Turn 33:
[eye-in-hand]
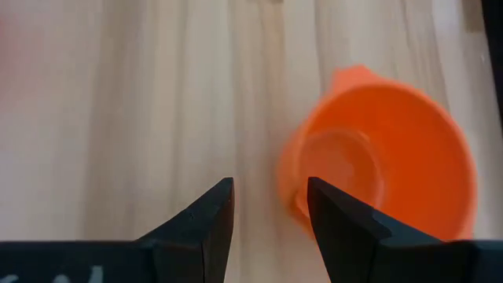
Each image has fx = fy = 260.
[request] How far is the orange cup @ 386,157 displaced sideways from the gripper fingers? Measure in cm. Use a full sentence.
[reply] The left/right displacement of the orange cup @ 386,157 relative to the tool tip is 7 centimetres to the right.
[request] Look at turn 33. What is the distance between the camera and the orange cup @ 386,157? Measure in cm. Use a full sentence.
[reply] In camera coordinates, the orange cup @ 386,157 has a depth of 15 centimetres.
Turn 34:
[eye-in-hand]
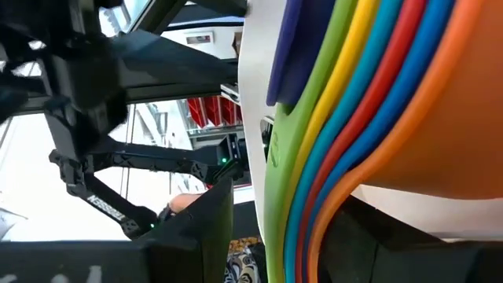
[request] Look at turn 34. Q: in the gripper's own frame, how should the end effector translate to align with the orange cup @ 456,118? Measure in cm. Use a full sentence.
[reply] In the plane perpendicular to the gripper's axis, the tool must move to align with the orange cup @ 456,118 by 4 centimetres to the right and 4 centimetres up.
